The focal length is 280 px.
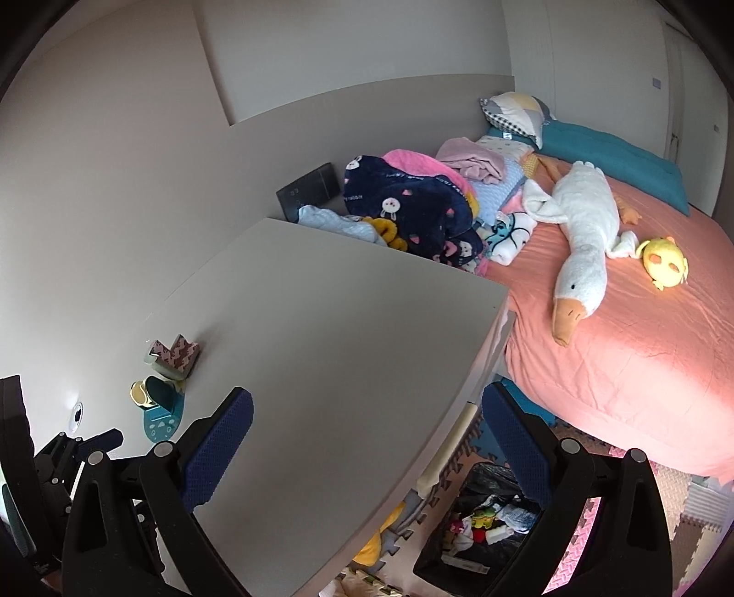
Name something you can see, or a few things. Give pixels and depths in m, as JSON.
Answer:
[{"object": "teal holder", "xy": [160, 413], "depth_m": 0.256}, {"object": "black bag", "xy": [486, 519], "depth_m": 0.612}]

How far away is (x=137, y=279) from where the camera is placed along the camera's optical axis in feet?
1.230

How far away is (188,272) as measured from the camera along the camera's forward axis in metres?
0.457

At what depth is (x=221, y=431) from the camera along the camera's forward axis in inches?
3.18

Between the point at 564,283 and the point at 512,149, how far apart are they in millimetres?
936

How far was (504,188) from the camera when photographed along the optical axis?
0.734m

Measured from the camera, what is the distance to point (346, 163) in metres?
0.668

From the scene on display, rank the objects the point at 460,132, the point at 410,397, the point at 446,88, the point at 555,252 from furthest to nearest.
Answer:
1. the point at 460,132
2. the point at 446,88
3. the point at 555,252
4. the point at 410,397

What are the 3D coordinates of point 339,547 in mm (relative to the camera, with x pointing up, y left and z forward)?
(-184, 22, 159)

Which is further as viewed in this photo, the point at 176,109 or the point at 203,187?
the point at 203,187

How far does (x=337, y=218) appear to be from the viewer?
605 millimetres

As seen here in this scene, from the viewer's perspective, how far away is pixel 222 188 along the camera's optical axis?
449 mm

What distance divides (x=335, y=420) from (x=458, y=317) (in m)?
0.162

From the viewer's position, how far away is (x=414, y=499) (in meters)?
0.749

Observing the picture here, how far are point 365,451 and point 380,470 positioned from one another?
0.021 m

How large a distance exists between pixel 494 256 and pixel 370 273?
18.50 inches

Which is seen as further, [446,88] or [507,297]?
[446,88]

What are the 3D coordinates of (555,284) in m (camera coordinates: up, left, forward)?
(0.062, -0.488, 0.612)
